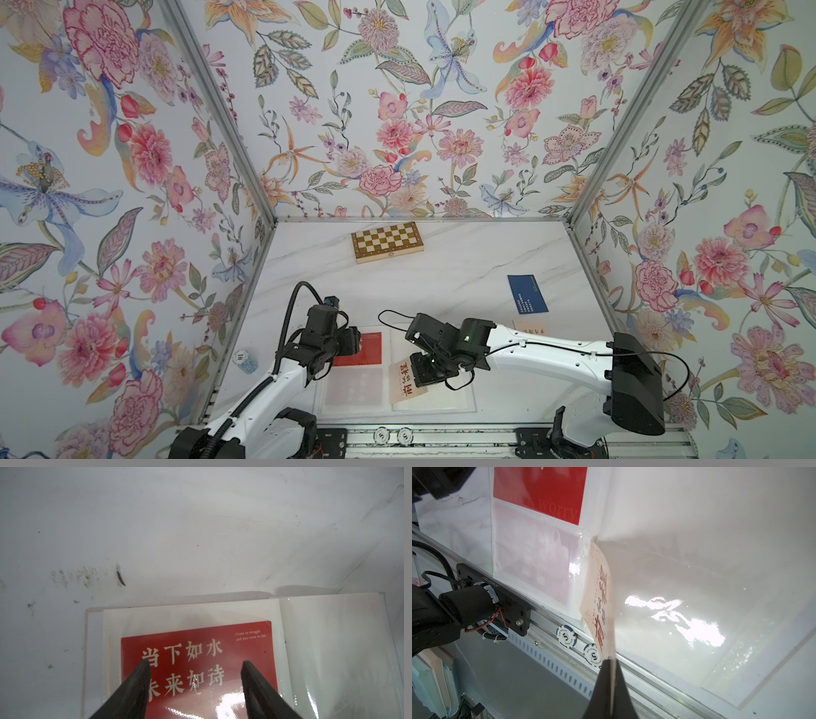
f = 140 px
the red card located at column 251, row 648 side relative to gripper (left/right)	Right.
